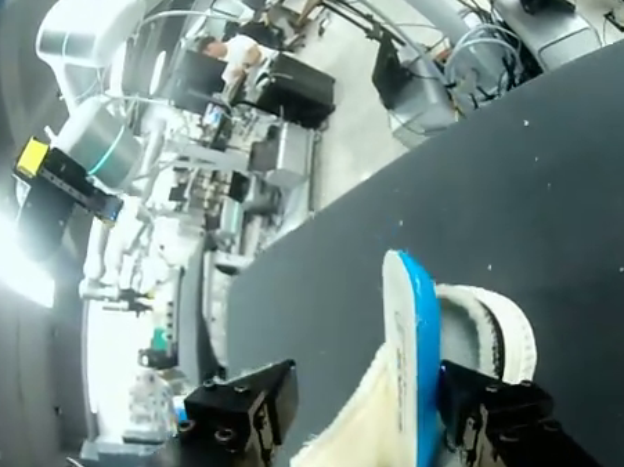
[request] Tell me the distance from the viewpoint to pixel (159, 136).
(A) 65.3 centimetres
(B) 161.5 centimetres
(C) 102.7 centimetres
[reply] B
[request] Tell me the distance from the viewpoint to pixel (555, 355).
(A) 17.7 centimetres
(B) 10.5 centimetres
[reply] B
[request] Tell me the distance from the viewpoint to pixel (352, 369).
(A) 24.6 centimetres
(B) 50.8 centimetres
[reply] A
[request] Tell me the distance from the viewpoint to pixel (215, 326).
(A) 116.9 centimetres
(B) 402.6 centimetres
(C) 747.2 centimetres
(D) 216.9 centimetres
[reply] A
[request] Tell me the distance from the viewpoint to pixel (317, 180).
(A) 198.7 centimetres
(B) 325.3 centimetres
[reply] A
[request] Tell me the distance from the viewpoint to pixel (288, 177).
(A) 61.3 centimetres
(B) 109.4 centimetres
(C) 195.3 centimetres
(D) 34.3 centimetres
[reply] C
